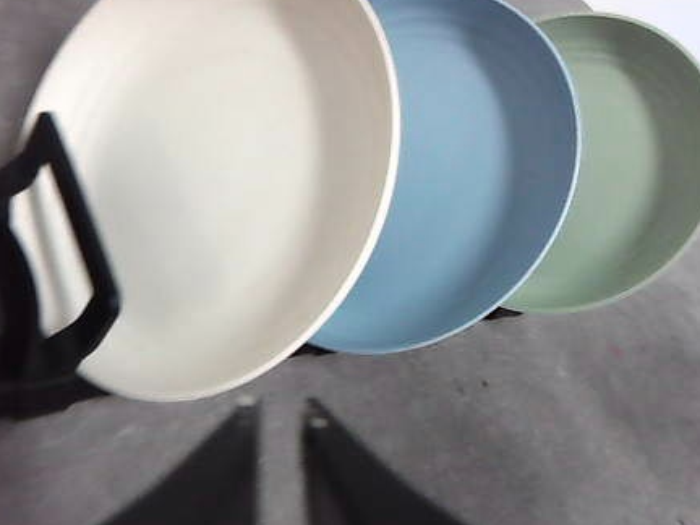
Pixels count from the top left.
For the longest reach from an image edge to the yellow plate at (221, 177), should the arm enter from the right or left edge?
right
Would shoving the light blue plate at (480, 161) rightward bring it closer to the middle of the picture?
no
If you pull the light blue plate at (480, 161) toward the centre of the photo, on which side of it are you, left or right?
left
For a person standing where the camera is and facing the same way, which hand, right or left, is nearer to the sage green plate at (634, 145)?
right
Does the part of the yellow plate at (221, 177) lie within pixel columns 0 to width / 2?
yes
